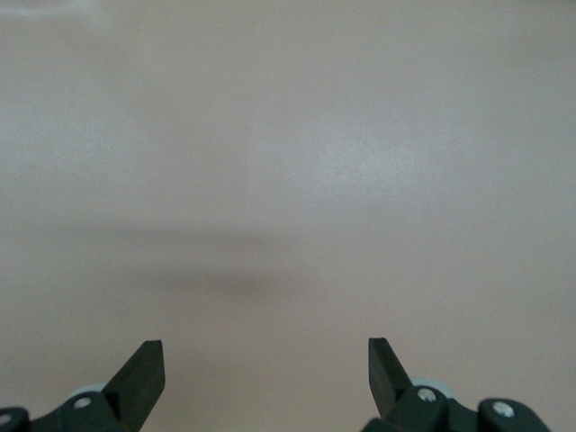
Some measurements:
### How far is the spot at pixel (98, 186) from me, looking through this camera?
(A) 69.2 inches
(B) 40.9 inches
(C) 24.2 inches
(C) 24.2 inches

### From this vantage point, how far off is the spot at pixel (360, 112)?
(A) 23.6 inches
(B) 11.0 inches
(A) 23.6 inches

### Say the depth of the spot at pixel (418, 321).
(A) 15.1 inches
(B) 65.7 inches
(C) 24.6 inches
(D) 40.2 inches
(C) 24.6 inches

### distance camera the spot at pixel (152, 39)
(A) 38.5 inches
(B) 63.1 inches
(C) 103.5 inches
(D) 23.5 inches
(D) 23.5 inches

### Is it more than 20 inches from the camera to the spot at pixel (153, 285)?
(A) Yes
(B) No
(A) Yes

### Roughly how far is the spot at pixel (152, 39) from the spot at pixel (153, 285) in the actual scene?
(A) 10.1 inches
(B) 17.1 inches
(B) 17.1 inches

